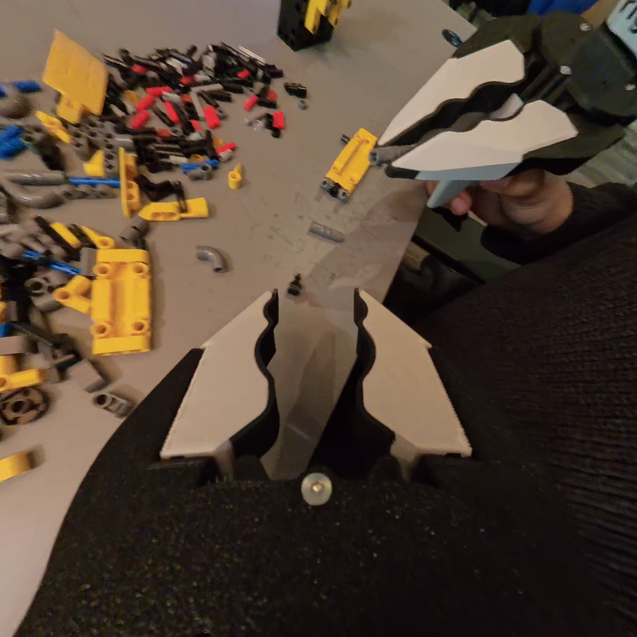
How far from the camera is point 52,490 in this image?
0.372 ft

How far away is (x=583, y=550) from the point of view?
0.103 metres

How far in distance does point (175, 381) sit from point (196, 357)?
0.011 m

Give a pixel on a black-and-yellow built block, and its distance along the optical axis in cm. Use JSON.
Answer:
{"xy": [305, 20], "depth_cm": 23.6}

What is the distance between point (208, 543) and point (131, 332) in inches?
4.75

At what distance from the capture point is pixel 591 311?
13.4cm

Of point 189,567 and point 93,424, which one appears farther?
point 93,424

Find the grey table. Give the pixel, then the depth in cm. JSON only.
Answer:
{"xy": [275, 213], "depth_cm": 19.0}

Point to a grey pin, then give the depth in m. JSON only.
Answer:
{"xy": [325, 231], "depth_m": 0.191}

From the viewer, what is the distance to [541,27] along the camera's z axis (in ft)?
0.475

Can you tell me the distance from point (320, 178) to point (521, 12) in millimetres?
1930

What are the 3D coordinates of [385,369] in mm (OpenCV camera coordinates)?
(21, 16, 85)

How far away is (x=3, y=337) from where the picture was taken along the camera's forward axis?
0.387 ft

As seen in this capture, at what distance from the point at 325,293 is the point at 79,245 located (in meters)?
0.140

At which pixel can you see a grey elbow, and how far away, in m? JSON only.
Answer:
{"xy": [213, 256], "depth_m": 0.159}

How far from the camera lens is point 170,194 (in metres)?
0.170

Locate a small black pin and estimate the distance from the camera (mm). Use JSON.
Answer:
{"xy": [294, 285], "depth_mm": 172}

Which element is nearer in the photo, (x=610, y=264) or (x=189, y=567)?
(x=189, y=567)

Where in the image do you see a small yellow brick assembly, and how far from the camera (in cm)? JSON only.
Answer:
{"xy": [350, 162], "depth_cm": 22.3}

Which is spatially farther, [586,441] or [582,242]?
[582,242]

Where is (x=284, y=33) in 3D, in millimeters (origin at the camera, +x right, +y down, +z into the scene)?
(-31, -263, 246)

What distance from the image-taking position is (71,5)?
19.4 cm

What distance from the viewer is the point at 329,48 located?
271 mm
